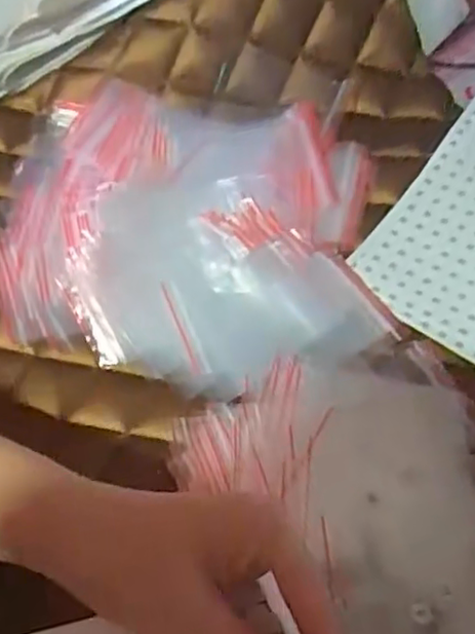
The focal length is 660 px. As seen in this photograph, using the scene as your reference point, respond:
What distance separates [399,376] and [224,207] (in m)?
0.164

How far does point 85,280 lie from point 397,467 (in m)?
0.226

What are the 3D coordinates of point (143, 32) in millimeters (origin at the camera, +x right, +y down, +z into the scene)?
(-70, -208, 520)

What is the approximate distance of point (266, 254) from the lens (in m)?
0.443

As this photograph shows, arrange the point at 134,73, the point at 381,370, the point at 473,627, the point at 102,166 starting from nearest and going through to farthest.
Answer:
the point at 473,627
the point at 381,370
the point at 102,166
the point at 134,73

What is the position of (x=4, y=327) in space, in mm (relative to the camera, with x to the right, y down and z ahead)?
(-147, 8, 420)

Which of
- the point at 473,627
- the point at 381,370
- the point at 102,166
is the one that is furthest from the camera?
the point at 102,166

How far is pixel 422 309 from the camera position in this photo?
1.399 ft

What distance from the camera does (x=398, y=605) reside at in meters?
0.315

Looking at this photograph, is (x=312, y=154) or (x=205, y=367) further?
(x=312, y=154)

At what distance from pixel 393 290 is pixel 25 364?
238 millimetres

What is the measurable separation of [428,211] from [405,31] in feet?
0.561

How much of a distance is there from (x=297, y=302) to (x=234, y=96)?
19.8 centimetres

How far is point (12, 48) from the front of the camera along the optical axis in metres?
0.545

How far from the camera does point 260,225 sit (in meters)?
0.455

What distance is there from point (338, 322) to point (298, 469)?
0.109 m

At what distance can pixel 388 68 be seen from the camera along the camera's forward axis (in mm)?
540

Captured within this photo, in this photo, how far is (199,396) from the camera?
0.392m

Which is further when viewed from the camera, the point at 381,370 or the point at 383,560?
the point at 381,370

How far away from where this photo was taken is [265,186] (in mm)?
468

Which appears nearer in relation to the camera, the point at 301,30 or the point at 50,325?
the point at 50,325

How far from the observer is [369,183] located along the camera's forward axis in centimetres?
48.1

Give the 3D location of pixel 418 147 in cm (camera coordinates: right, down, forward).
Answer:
(12.9, -11.9, 49.3)
